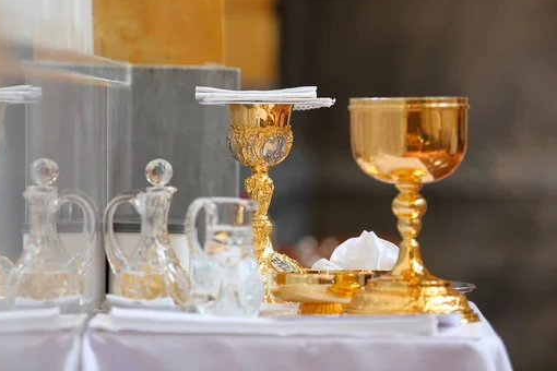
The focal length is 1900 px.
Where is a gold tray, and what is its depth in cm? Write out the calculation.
Pixel: (319, 288)
Edges: (270, 290), (386, 272)
Size in pixels = sqrt((386 - 270)^2 + (290 - 272)^2) = 117 px
True size: about 12.9 cm
Distance = focal length * true size / size in pixels = 1900 * 12.9 / 117 = 209.5 cm
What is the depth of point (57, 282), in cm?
194.4
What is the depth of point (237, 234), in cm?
193.5
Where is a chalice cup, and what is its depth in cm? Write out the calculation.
Pixel: (410, 167)
Edges: (407, 99), (410, 311)
Size in pixels = sqrt((410 - 407)^2 + (311 - 99)^2) = 212 px
True size: about 22.3 cm
Distance = focal length * true size / size in pixels = 1900 * 22.3 / 212 = 199.9 cm
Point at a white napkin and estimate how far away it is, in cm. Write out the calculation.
Pixel: (264, 324)
Edges: (91, 324), (435, 327)
Size in pixels = sqrt((435 - 91)^2 + (327 - 324)^2) = 344 px
True size: about 34.2 cm
Distance = focal length * true size / size in pixels = 1900 * 34.2 / 344 = 188.9 cm
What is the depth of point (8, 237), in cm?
185.7
